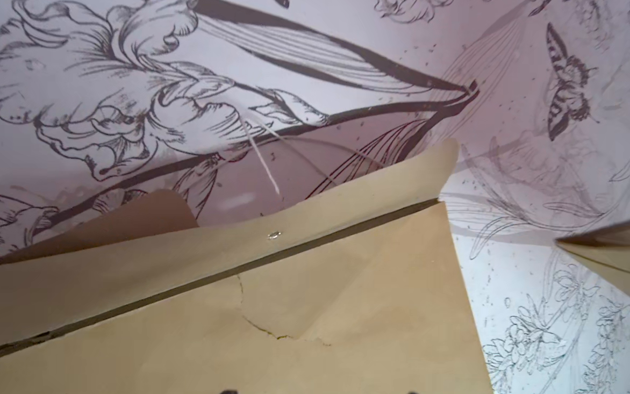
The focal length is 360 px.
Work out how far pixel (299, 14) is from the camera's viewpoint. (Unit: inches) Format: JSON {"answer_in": 8.3}
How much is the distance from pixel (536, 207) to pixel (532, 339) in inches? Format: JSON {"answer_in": 3.5}
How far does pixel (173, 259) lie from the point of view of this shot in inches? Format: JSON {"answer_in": 6.0}
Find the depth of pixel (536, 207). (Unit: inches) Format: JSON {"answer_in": 10.5}
